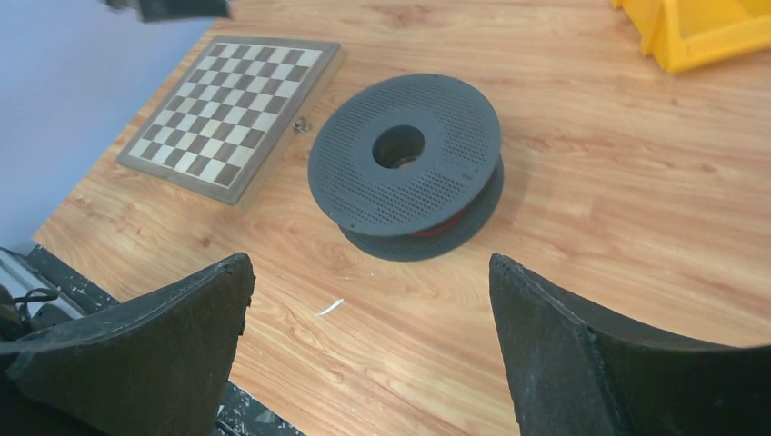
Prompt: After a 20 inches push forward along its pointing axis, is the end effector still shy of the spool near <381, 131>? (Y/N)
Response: N

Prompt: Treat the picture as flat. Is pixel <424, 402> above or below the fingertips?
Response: below

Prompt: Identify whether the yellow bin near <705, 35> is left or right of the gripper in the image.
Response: right

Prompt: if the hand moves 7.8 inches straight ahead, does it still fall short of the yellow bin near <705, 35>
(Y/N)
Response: Y

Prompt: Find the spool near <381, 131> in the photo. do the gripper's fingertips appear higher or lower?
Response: lower

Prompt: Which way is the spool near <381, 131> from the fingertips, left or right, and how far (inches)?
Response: 0.2 inches right

